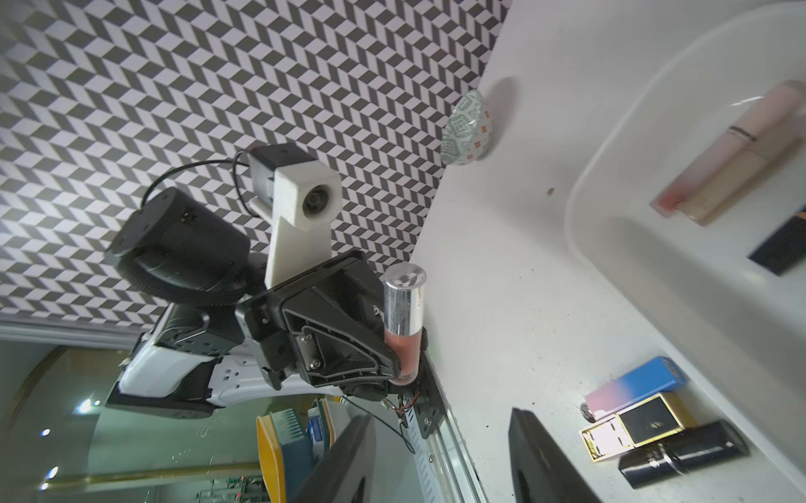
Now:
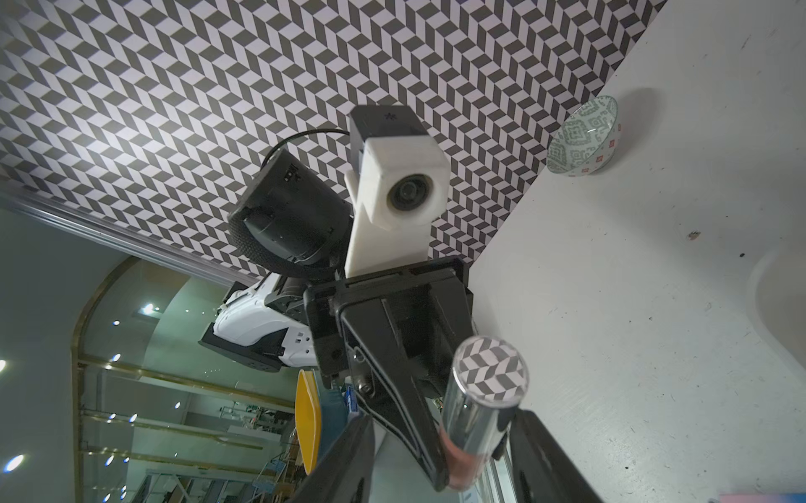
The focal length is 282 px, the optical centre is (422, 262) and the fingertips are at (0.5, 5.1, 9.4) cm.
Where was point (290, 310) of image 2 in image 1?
[182, 343]
